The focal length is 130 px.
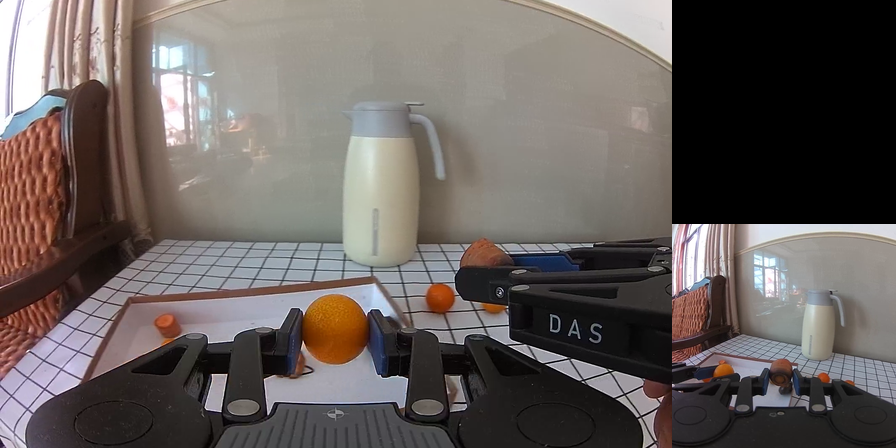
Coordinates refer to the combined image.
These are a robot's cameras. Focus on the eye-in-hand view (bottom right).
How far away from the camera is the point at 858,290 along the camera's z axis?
18.42 inches

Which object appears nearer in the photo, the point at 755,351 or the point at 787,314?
the point at 755,351

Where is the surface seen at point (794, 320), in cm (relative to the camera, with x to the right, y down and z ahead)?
(5.5, -8.0, 66.0)

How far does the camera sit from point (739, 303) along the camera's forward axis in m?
0.82

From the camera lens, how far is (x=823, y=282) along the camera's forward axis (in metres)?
0.54

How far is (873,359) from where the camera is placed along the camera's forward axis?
1.645ft

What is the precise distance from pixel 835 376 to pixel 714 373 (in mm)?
370

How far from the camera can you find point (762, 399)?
308 mm

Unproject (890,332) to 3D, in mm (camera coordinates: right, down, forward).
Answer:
(480, -21, 435)

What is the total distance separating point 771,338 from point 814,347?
13.38 inches

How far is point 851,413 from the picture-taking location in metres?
0.05

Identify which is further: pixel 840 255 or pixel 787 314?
pixel 787 314

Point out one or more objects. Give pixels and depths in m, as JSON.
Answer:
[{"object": "wooden chair", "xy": [687, 320], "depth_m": 0.834}]

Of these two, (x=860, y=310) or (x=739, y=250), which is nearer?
(x=860, y=310)

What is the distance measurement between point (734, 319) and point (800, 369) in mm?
589

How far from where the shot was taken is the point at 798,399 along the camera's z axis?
31.2 centimetres

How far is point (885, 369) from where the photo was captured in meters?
0.40

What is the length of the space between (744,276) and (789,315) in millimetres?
404
